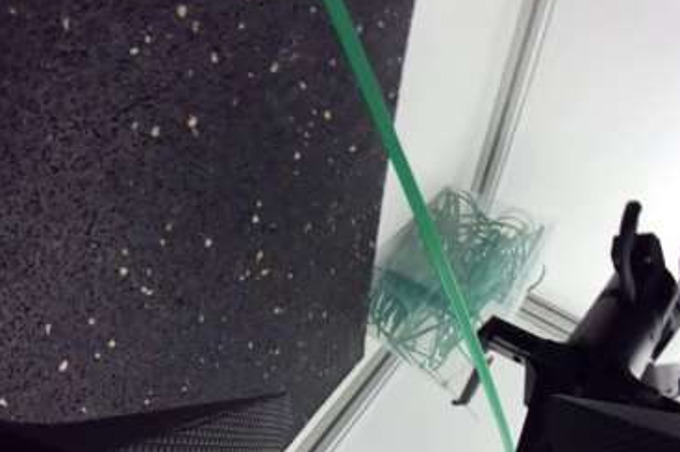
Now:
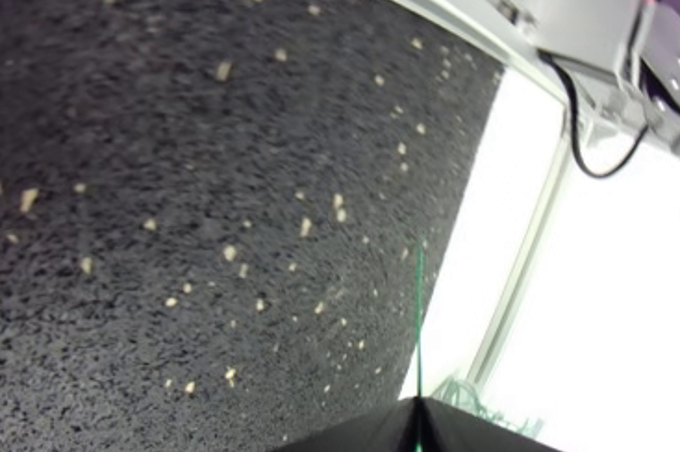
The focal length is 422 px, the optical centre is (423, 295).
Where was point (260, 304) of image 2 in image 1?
[214, 57]
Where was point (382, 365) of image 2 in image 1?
[356, 144]
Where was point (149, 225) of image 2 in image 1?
out of view
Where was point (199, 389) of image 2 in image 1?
[164, 135]
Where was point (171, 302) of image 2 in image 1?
[134, 51]
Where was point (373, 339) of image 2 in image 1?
[340, 112]
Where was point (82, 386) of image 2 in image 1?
[61, 126]
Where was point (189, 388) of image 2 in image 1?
[155, 132]
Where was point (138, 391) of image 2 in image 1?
[108, 133]
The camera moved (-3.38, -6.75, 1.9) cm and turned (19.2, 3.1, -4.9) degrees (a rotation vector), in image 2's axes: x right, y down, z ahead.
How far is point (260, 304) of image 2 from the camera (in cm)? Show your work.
In image 1: (214, 57)
Lens distortion: too large to triangulate
Depth: about 16.5 cm
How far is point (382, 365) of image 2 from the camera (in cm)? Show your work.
In image 1: (356, 144)
Lens distortion: too large to triangulate
Depth: about 32.0 cm
